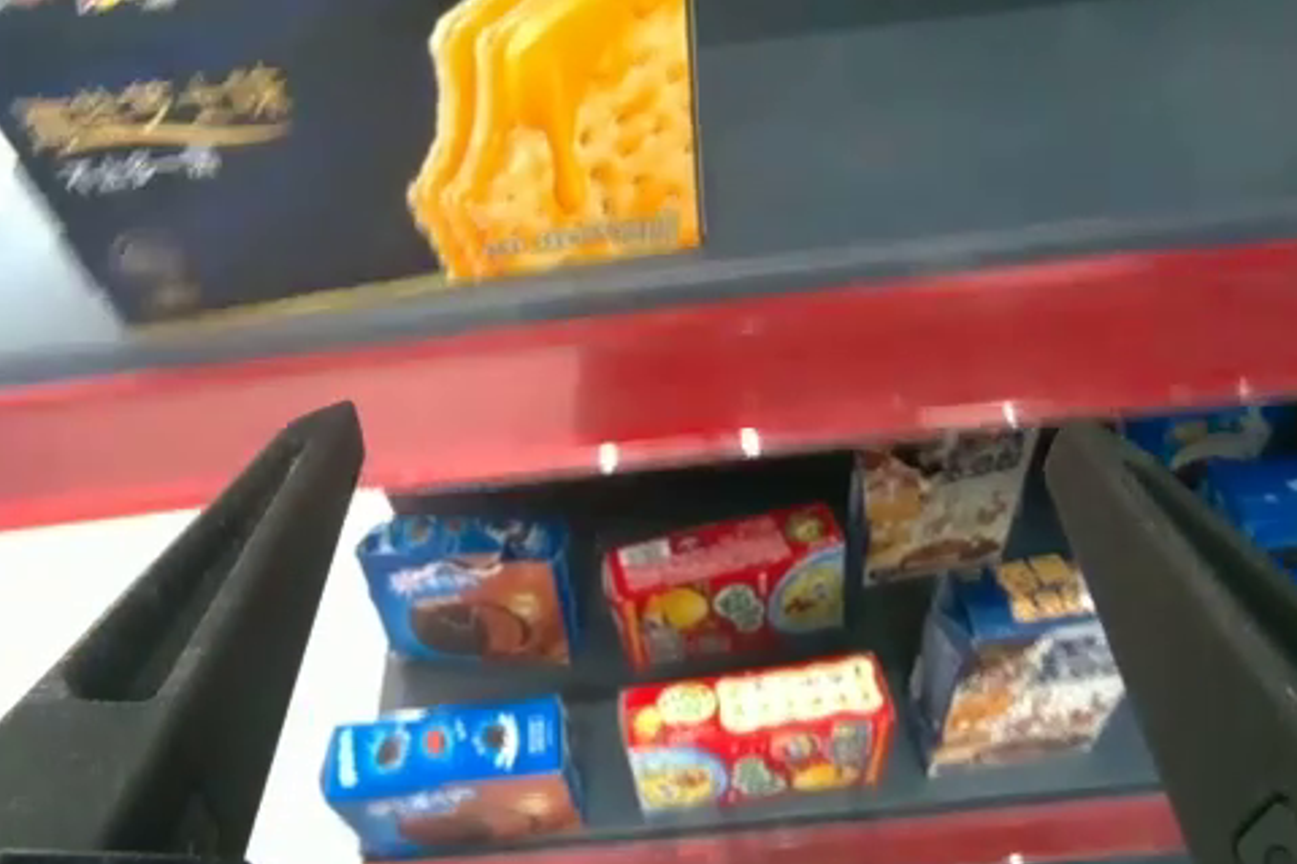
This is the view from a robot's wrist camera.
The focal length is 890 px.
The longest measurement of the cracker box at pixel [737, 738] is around 14.0 cm.
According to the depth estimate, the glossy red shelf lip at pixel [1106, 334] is 23.0 cm from the camera.
